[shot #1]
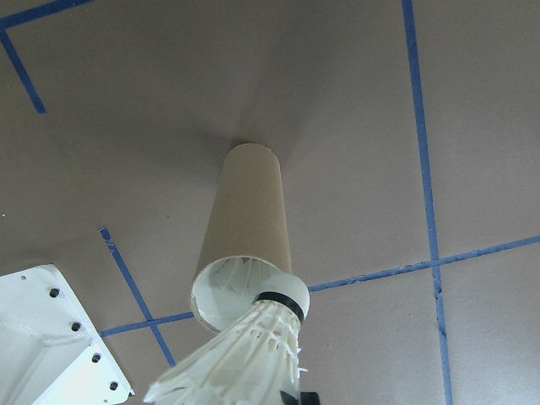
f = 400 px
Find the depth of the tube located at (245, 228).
Approx. 0.273 m.
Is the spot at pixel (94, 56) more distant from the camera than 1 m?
Nope.
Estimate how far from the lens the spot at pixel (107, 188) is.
Approx. 0.471 m.
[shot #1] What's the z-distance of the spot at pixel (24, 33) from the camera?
Approx. 0.398 m.
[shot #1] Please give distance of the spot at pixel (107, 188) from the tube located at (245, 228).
Approx. 0.267 m.
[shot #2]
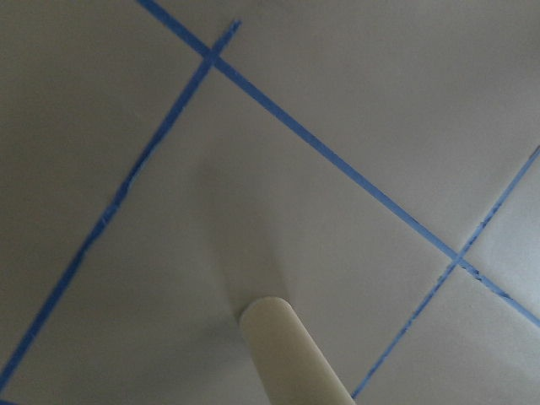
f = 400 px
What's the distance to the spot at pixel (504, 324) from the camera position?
Approx. 0.603 m.
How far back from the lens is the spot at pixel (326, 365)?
Approx. 0.370 m.
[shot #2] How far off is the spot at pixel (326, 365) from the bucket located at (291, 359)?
Approx. 0.033 m.
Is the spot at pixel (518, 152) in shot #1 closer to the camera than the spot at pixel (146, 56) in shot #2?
Nope.
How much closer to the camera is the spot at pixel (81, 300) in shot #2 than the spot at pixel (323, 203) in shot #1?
0.089 m.
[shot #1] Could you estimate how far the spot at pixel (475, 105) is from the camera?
Approx. 0.436 m.
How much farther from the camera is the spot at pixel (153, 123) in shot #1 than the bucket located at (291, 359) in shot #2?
0.068 m.
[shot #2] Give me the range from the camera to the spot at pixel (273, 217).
Approx. 0.432 m.
